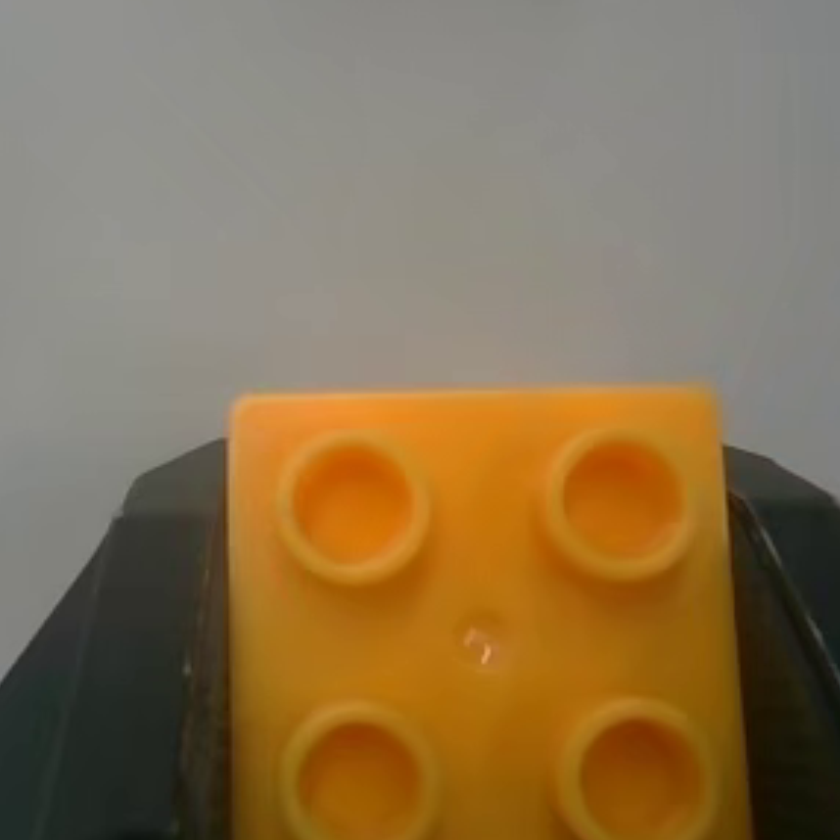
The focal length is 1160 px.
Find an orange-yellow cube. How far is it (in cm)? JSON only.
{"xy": [491, 697], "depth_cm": 7.2}
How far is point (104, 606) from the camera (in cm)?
6.9
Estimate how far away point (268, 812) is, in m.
0.072
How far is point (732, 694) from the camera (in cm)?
7.2
